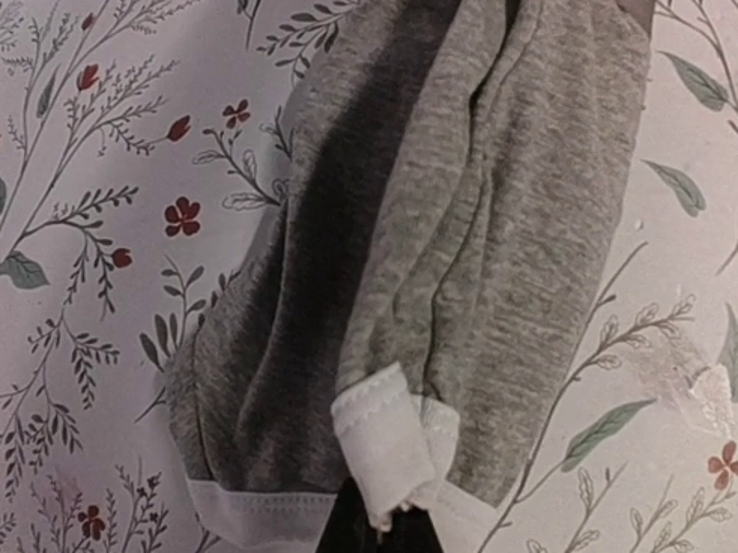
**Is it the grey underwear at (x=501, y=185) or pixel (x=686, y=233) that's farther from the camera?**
Pixel (x=686, y=233).

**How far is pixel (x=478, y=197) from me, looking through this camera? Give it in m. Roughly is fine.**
Somewhere near 0.11 m.

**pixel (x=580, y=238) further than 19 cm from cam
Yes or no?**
no

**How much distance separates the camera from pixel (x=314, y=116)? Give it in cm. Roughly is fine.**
Around 16 cm.

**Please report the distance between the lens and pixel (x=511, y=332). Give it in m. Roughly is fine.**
0.12 m.

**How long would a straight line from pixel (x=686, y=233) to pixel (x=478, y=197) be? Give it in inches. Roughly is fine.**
My estimate is 3 in.

